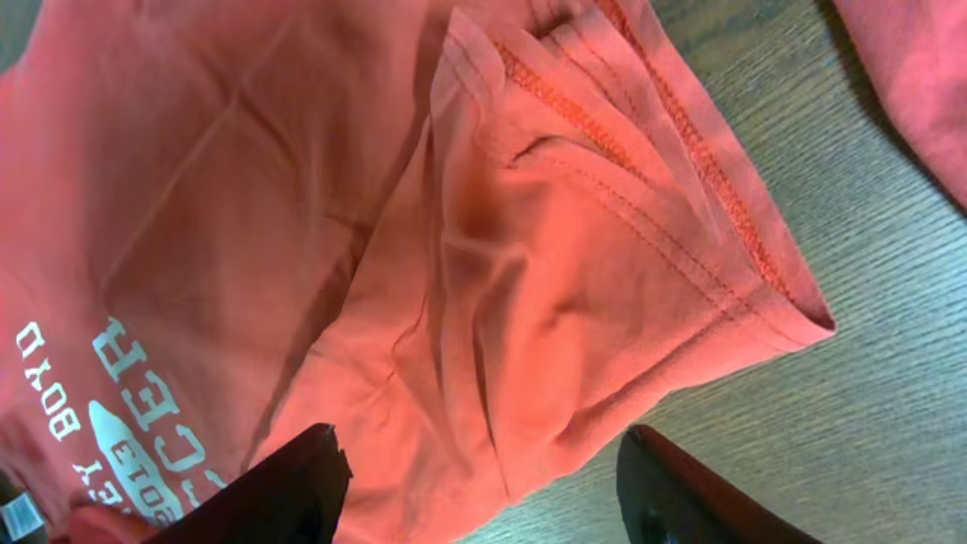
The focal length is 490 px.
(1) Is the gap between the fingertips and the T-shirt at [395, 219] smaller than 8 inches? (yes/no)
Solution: yes
